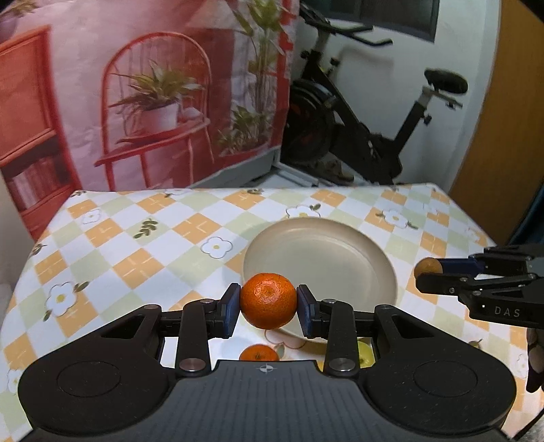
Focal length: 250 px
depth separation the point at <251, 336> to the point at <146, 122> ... 426 millimeters
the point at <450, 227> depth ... 429 millimeters
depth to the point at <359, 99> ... 1296 millimeters
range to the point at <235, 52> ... 796 millimeters
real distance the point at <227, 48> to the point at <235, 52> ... 50 millimeters
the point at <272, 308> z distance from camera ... 134 millimeters
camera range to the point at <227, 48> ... 754 millimeters
